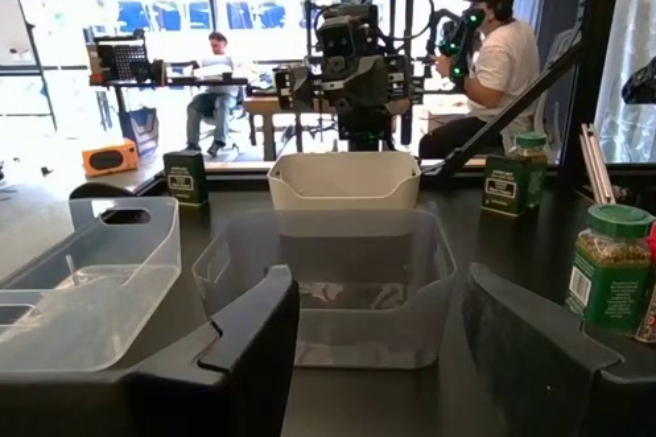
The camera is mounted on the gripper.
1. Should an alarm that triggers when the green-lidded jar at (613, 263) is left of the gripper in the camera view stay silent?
yes
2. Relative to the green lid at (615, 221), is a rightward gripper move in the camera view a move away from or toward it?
toward
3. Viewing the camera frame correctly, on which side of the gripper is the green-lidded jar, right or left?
right
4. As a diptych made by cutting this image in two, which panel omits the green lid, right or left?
left
